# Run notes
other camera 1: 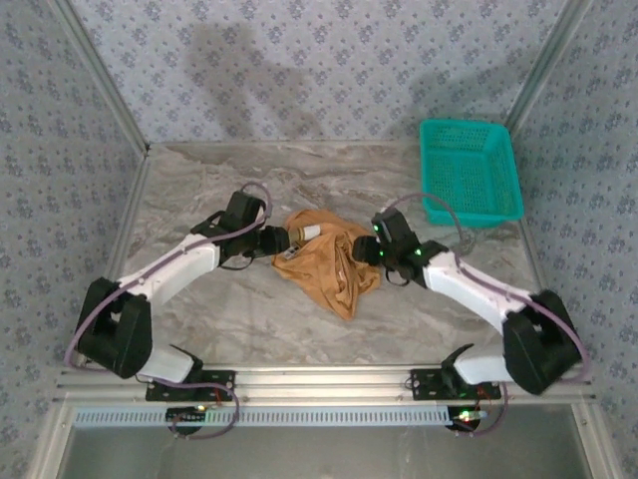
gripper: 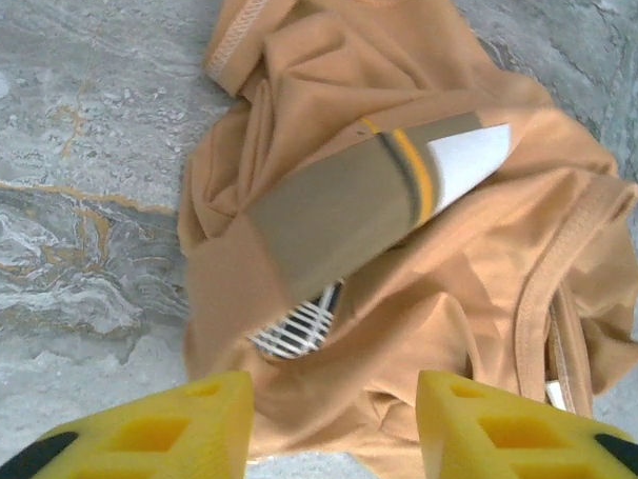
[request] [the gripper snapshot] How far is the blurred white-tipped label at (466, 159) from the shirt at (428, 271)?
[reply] 5.1cm
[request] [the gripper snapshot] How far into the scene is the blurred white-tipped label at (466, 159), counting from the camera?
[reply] 14.5cm
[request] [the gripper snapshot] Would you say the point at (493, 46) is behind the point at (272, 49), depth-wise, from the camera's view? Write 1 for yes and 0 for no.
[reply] 1
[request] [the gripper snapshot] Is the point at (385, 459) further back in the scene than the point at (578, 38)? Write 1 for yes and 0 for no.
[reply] 0
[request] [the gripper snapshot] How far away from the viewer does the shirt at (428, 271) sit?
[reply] 17.3cm
